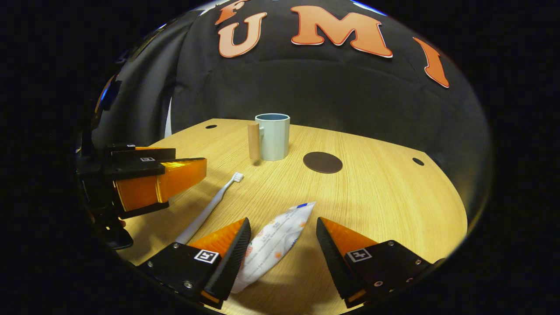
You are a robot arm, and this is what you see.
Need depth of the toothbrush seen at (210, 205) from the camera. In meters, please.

0.169 m

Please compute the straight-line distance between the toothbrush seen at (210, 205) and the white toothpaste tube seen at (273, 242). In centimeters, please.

10.7 cm

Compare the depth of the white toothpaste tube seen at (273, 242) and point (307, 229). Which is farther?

point (307, 229)

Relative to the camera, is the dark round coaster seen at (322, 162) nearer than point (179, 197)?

no

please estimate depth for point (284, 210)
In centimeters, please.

17.9 cm

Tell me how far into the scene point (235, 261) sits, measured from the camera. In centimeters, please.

7.6 cm

